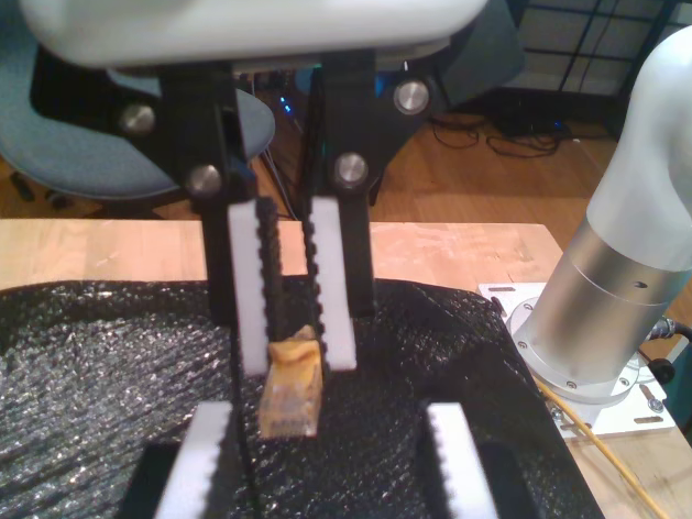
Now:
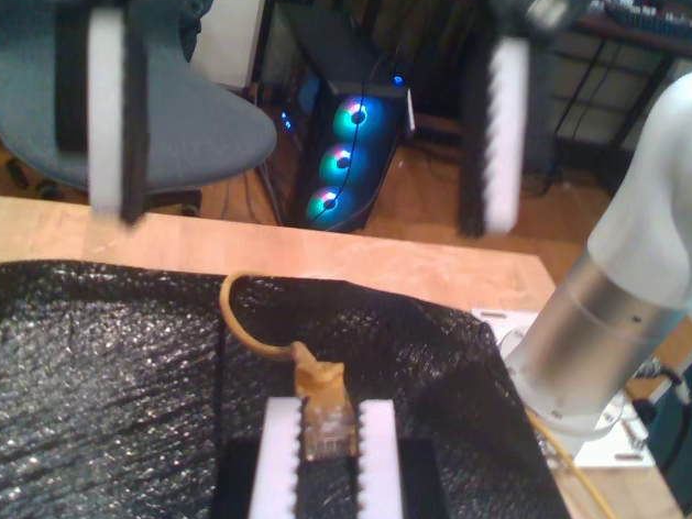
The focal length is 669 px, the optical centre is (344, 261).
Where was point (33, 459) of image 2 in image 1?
[49, 485]
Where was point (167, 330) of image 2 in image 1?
[170, 342]
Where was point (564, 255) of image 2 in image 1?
[578, 213]
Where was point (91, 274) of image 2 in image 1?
[91, 293]
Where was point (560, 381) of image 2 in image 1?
[572, 351]
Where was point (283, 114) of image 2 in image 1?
[281, 98]
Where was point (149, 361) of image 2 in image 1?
[153, 375]
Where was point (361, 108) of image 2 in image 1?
hidden
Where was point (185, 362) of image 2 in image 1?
[189, 373]
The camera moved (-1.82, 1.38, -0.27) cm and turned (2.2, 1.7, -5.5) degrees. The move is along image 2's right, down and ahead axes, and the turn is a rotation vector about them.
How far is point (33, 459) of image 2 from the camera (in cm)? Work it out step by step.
In image 1: (49, 485)
Lens distortion: small
Corrected for the turn = (49, 485) rotated by (-2.2, -1.7, 5.5) degrees = (-1, 486)
Disparity in x = -1 - 33 = -34 px
Pixels from centre = -1 - 344 = -345 px
Depth = (focal length * move right - pixels from centre * move ahead) / disparity = (669 * (-1.82) - (-345) * (-0.27)) / (-34) = (-1217.58 - 93.15) / (-34) = -1310.73 / (-34) = 38.6 cm
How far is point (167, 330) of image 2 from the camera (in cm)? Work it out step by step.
In image 1: (170, 342)
Lens distortion: small
Corrected for the turn = (170, 342) rotated by (-2.2, -1.7, 5.5) degrees = (139, 351)
Disparity in x = 139 - 167 = -28 px
Pixels from centre = 139 - 344 = -205 px
Depth = (focal length * move right - pixels from centre * move ahead) / disparity = (669 * (-1.82) - (-205) * (-0.27)) / (-28) = (-1217.58 - 55.35) / (-28) = -1272.93 / (-28) = 45.5 cm
